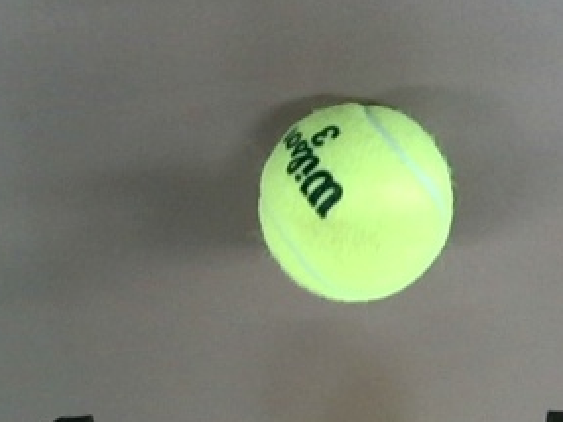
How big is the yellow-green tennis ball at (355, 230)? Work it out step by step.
Real span ≈ 6.5 cm
Endpoints: (355, 103), (355, 300)
Span in pixels = 300 - 103 = 197 px
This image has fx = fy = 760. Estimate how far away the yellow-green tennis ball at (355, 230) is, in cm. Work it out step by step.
Distance from the camera = focal length * real span / span in pixels = 760 * 6.5 / 197 = 25.1 cm
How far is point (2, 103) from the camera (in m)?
0.288
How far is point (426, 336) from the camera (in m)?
0.321
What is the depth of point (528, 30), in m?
0.281
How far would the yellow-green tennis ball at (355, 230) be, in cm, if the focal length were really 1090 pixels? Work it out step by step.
Distance from the camera = focal length * real span / span in pixels = 1090 * 6.5 / 197 = 36.0 cm
